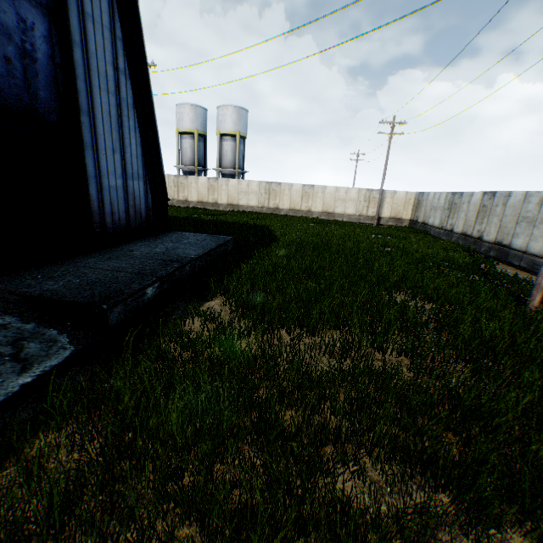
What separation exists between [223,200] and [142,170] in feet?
69.8

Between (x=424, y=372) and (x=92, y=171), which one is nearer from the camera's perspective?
(x=424, y=372)

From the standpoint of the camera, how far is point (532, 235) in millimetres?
12969

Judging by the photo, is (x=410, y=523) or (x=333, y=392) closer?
(x=410, y=523)

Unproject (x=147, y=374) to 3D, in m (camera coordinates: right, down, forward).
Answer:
(-1.82, 1.51, 3.97)

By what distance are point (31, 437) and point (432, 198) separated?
94.0 ft

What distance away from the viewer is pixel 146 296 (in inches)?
246

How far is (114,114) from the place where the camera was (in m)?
9.23

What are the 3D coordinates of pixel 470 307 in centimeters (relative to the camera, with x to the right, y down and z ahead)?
(521, 94, 711)

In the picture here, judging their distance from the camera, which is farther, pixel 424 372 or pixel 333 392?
pixel 424 372

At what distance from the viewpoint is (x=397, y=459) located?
115 inches

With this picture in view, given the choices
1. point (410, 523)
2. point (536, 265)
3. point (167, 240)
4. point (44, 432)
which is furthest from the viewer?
point (536, 265)

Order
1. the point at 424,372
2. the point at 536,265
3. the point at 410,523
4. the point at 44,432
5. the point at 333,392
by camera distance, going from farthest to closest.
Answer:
1. the point at 536,265
2. the point at 424,372
3. the point at 333,392
4. the point at 44,432
5. the point at 410,523

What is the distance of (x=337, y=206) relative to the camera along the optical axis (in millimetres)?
30172

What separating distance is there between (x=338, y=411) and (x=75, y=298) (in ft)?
16.9

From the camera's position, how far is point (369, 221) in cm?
3005

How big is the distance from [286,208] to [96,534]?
30610 mm

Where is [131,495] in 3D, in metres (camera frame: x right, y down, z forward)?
(-1.16, 1.86, 2.26)

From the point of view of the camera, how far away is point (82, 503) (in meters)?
2.23

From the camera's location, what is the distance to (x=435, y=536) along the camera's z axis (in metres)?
2.30

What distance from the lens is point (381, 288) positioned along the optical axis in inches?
320

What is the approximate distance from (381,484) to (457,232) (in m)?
21.3

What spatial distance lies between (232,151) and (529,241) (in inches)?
1280
